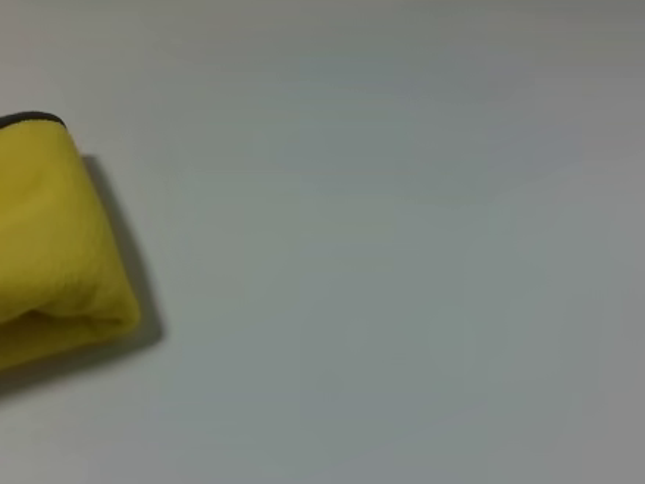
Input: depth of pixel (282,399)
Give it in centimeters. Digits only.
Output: 42.9
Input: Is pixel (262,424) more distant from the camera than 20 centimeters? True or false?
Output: True
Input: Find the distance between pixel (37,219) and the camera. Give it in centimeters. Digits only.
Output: 44.1
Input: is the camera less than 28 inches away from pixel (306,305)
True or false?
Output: True
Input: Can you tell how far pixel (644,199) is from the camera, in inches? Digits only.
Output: 21.0
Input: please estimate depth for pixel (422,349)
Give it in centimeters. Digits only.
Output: 45.3
